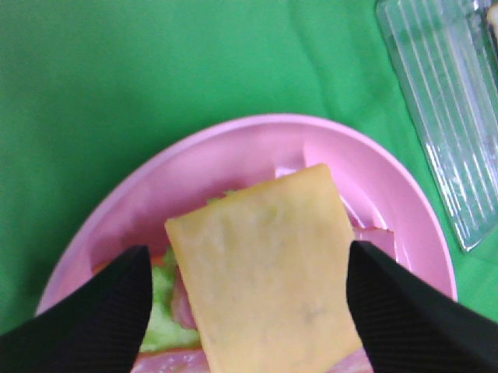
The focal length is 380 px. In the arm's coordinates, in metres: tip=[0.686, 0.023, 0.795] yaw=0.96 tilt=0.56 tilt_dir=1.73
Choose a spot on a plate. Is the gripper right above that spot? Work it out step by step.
Plate: at (237, 153)
Where the gripper would land: (209, 249)
Offset right in the picture ~ 0.019 m
Offset up in the picture ~ 0.040 m
Picture right, in the arm's axes = (cos(yaw), sin(yaw)) = (cos(0.96), sin(0.96)) = (0.574, 0.819)
Picture up, in the arm's axes = (-sin(yaw), cos(yaw)) = (-0.819, 0.574)
Move = offset right * picture right + offset up * picture up = 0.019 * (0.574, 0.819) + 0.040 * (-0.819, 0.574) = (-0.022, 0.039) m
New position = tip + move = (0.686, 0.023) + (-0.022, 0.039) = (0.664, 0.062) m
Distance to move = sqrt((-0.022)**2 + 0.039**2) = 0.045 m
Lined up (within 0.02 m)? 0.045 >= 0.02, so no
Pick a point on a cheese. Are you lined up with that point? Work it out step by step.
Cheese: at (261, 254)
Where the gripper would land: (209, 249)
Offset right in the picture ~ 0.023 m
Offset up in the picture ~ -0.003 m
Picture right, in the arm's axes = (cos(yaw), sin(yaw)) = (cos(0.96), sin(0.96)) = (0.574, 0.819)
Picture up, in the arm's axes = (-sin(yaw), cos(yaw)) = (-0.819, 0.574)
Move = offset right * picture right + offset up * picture up = 0.023 * (0.574, 0.819) + (-0.003) * (-0.819, 0.574) = (0.016, 0.017) m
New position = tip + move = (0.686, 0.023) + (0.016, 0.017) = (0.702, 0.040) m
Distance to move = sqrt(0.016**2 + 0.017**2) = 0.023 m
Lined up (within 0.02 m)? 0.023 >= 0.02, so no
